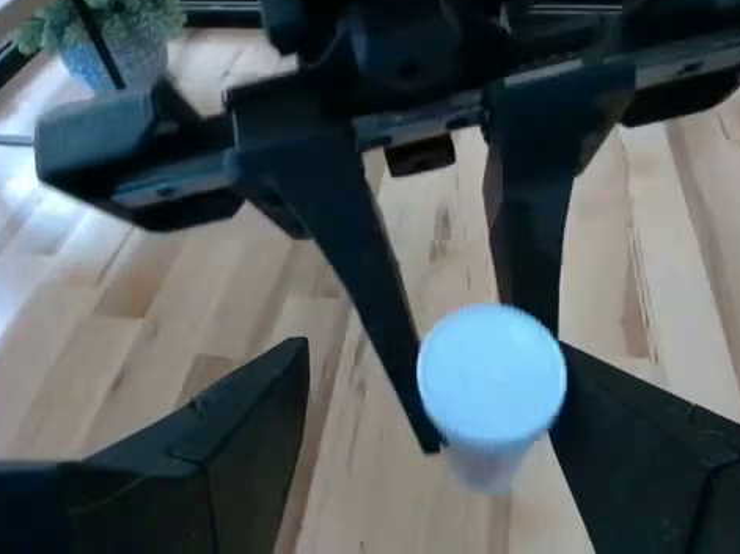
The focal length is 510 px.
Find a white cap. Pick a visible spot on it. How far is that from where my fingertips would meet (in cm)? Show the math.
Where the fingertips would meet: at (434, 364), depth ≈ 11.0 cm
White cap: at (489, 357), depth ≈ 9.0 cm
Ahead = object depth − fingertip depth = 9.0 − 11.0 = -2.0 cm
Right of the fingertips ≈ 0.8 cm
Down from the fingertips ≈ -0.5 cm
Straight-line distance = √(ahead² + right² + down²) = √((-2.0)² + 0.8² + (-0.5)²) = 2.2 cm
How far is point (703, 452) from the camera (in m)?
0.062
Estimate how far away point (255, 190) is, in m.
0.118
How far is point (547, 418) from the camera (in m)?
0.085
